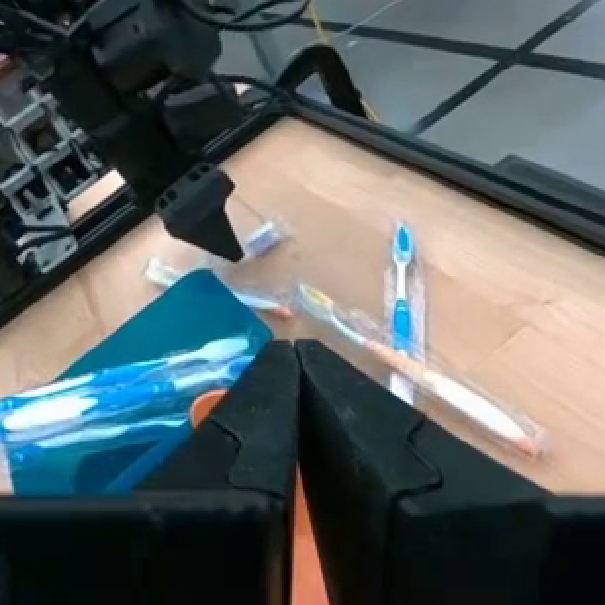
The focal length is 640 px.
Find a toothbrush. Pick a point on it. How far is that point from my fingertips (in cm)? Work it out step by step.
Where the fingertips would meet: at (289, 364), depth ≈ 10.9 cm
Toothbrush: at (484, 412), depth ≈ 33.9 cm
Forward = object depth - fingertip depth = 33.9 - 10.9 = 23.0 cm
Right of the fingertips ≈ 12.7 cm
Down from the fingertips ≈ 6.5 cm
Distance = √(forward² + right² + down²) = √(23.0² + 12.7² + 6.5²) = 27.1 cm
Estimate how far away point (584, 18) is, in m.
2.134
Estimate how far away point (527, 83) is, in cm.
202.4
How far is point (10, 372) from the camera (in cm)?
62.1
